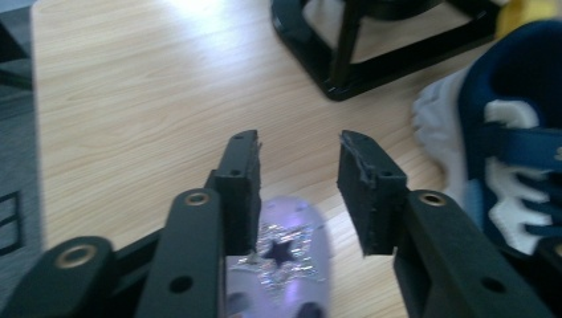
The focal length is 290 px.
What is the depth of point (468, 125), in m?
0.191
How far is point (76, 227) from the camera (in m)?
0.211
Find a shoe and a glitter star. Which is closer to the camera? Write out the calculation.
Shoe: pixel (488, 110), depth ≈ 17.3 cm
Glitter star: pixel (288, 268), depth ≈ 15.3 cm
Comparison: 15.3 < 17.3
Closer to the camera: glitter star
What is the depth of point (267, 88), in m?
0.287
